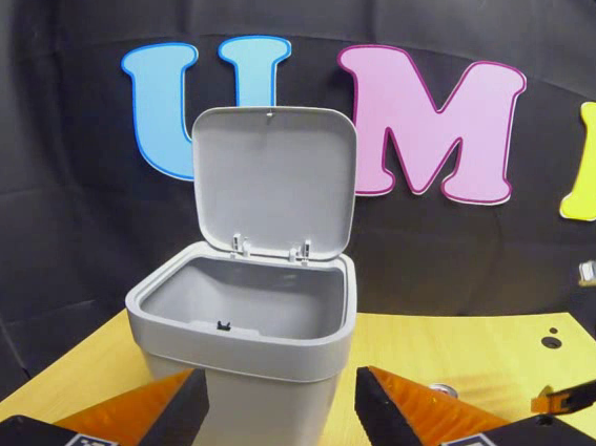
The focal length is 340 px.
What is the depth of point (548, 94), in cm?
46.7
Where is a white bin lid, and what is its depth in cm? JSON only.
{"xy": [276, 152], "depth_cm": 37.5}
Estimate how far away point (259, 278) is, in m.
0.45
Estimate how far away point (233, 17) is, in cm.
49.1
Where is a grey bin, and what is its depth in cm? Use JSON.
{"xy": [244, 310], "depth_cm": 47.4}
